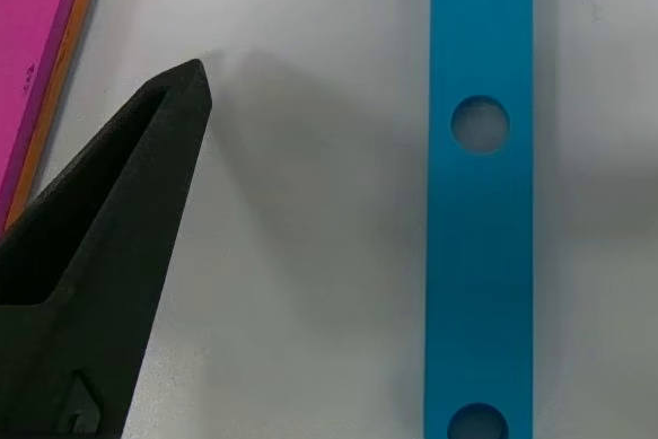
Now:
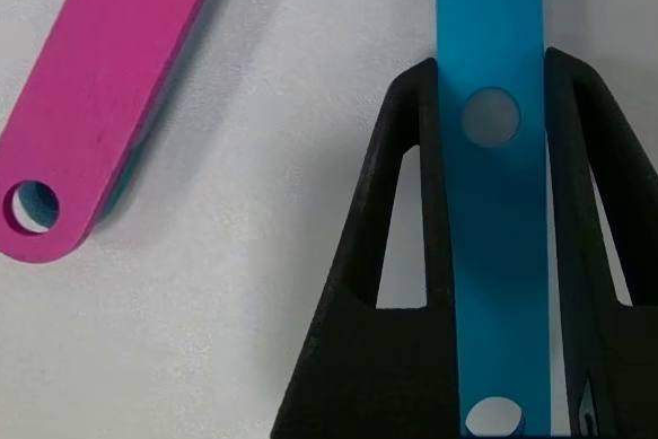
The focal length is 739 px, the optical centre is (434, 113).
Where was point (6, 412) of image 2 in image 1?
out of view
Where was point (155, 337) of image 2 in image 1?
out of view
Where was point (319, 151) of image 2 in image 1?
out of view
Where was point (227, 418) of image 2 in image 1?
out of view
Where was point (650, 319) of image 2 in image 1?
on the gripper
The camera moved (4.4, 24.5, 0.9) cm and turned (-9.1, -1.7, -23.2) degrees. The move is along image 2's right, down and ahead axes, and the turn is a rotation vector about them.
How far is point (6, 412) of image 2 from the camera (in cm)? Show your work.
Same point in image 1: out of view, so can't triangulate
Depth ~ 13.2 cm
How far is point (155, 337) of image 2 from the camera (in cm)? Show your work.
Same point in image 1: out of view, so can't triangulate
Depth ~ 13.2 cm
